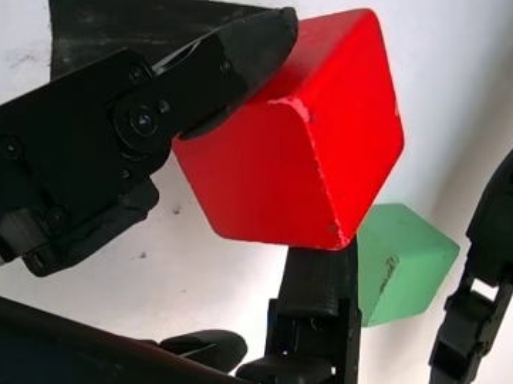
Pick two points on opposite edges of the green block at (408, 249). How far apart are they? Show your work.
Physical size ~ 6.0 cm
Endpoints: (408, 208), (408, 316)
Size in the image = 316 - 208 = 108 px
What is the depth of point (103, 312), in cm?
26.0
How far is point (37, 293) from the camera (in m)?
0.23
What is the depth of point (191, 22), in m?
0.20
